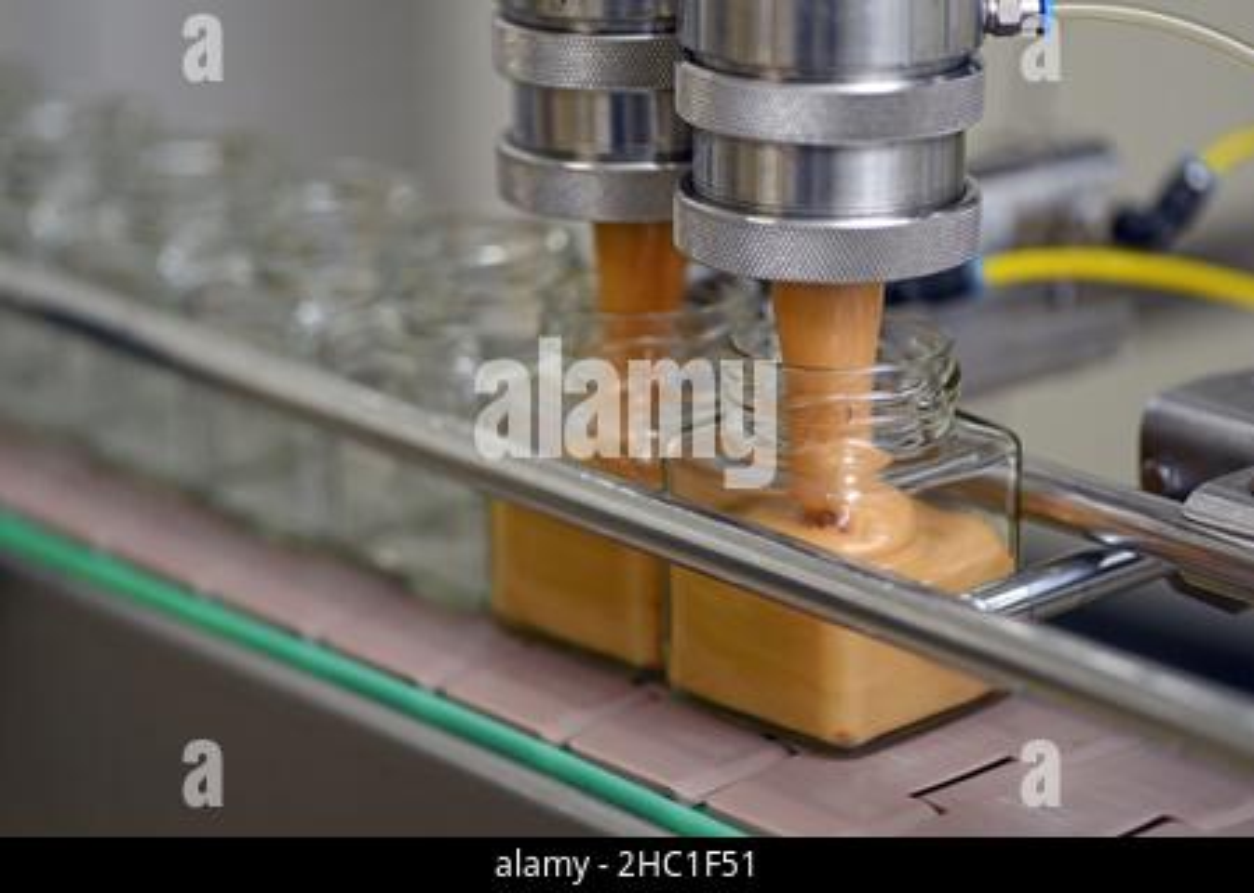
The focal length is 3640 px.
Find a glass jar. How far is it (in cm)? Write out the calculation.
Pixel: (858, 512)
Endpoints: (775, 724), (914, 327)
Span in pixels = √((914 − 775)² + (724 − 327)²) = 421 px
True span ≈ 10.3 cm
Distance from the camera = focal length × true span ÷ span in pixels = 3640 × 10.3 ÷ 421 = 89.1 cm
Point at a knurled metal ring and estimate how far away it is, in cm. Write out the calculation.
Pixel: (830, 107)
Endpoints: (677, 107), (981, 107)
Span in pixels = 981 − 677 = 304 px
True span ≈ 7.0 cm
Distance from the camera = focal length × true span ÷ span in pixels = 3640 × 7.0 ÷ 304 = 83.8 cm
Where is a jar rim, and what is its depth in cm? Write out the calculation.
Pixel: (892, 341)
Endpoints: (733, 347), (953, 347)
Span in pixels = 953 − 733 = 220 px
True span ≈ 5.5 cm
Distance from the camera = focal length × true span ÷ span in pixels = 3640 × 5.5 ÷ 220 = 91.0 cm
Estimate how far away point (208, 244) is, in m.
1.12
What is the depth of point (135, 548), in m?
1.06
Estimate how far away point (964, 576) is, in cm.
88.9
